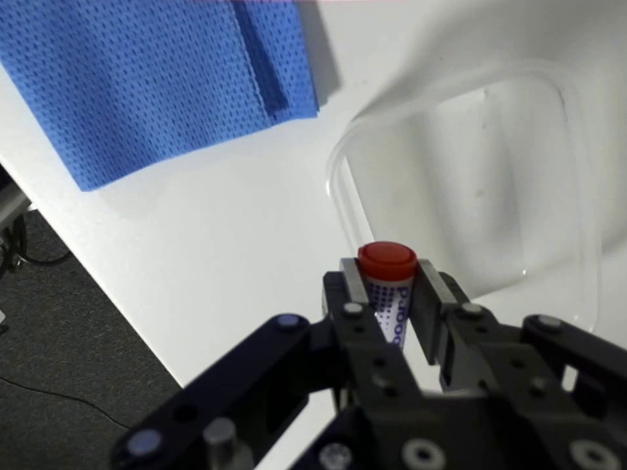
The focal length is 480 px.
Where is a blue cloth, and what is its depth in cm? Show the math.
Position in the image: (151, 79)
Opposite edges: (22, 95), (314, 95)
Size in pixels = 314 - 22 = 292 px
Actual size ≈ 13.6 cm
Depth = focal length · actual size / size in pixels = 480 · 13.6 / 292 = 22.4 cm
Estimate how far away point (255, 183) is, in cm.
27.1
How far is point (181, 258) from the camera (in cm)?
29.2
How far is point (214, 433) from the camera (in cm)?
8.6
